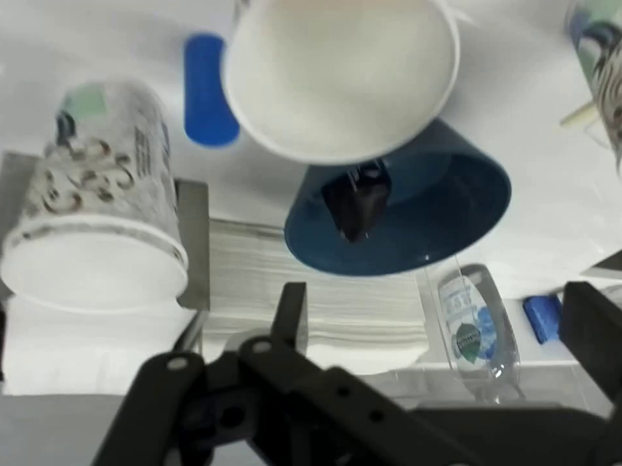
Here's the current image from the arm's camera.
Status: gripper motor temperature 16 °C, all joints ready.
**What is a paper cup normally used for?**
Holding drinks

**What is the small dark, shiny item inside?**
The dark blue cup

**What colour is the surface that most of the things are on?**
White

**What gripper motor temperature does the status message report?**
The gripper motor temperature is reported as 16 °C.

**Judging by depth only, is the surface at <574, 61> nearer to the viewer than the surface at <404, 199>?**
yes

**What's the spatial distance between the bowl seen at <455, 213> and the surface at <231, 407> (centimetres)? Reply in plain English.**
Straight line: 35 cm.

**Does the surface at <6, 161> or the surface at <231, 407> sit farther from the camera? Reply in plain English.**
The surface at <6, 161>, it's more distant.

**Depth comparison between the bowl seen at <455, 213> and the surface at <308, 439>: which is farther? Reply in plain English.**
It would be the bowl seen at <455, 213>.

